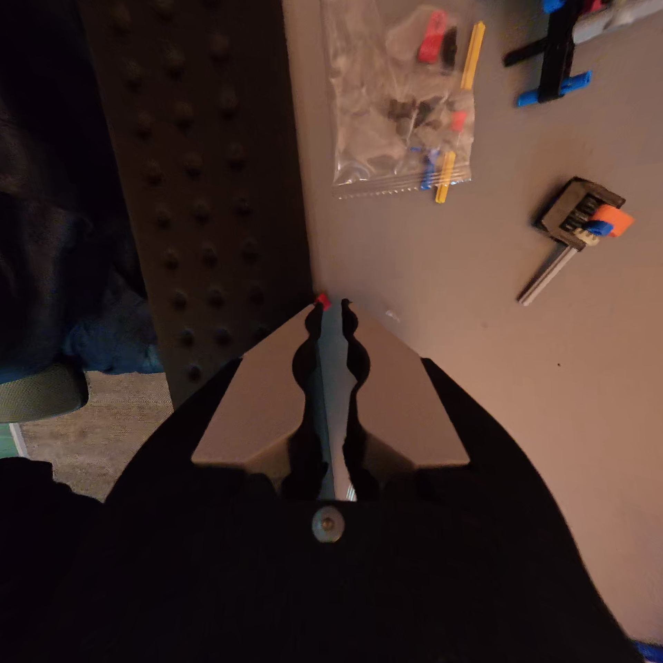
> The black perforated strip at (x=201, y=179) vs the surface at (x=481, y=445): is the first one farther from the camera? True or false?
True.
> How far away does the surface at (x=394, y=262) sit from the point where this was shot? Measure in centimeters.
15.1
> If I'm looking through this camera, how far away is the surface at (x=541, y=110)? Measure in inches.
4.9
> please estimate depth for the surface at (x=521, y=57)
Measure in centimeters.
11.8
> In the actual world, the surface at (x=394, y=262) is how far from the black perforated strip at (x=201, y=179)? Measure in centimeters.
10.7
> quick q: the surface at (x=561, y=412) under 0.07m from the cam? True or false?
False.
